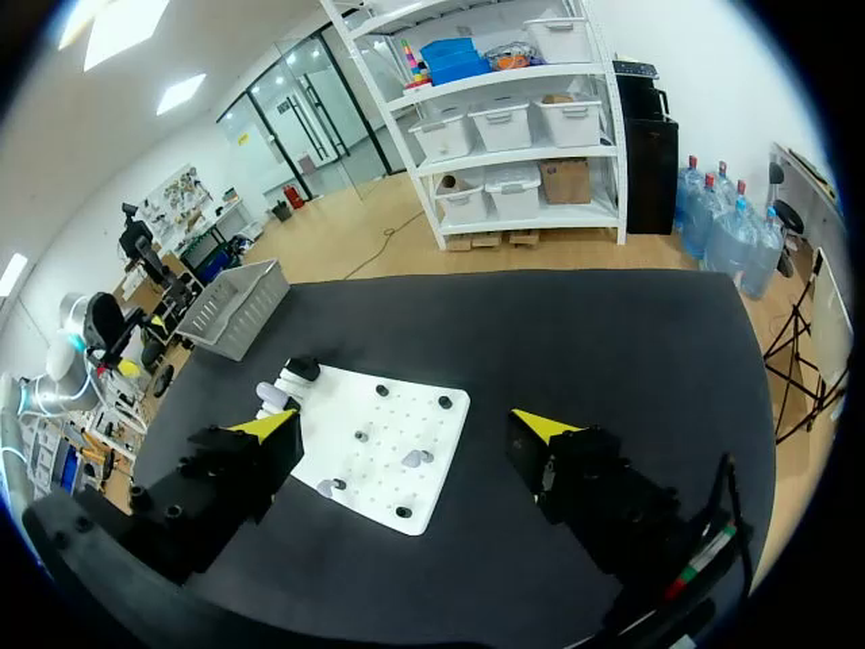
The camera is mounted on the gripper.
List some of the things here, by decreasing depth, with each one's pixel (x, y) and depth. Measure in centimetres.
- white storage bin: [469, 204]; 154.1 cm
- white storage bin: [514, 188]; 133.2 cm
- cardboard box: [565, 181]; 131.6 cm
- white metal shelf: [598, 212]; 129.5 cm
- white storage bin: [446, 135]; 125.3 cm
- white metal shelf: [542, 148]; 109.9 cm
- white storage bin: [502, 123]; 109.0 cm
- white storage bin: [573, 123]; 90.9 cm
- gray plastic basket: [234, 308]; 48.8 cm
- white pegboard: [383, 449]; 27.7 cm

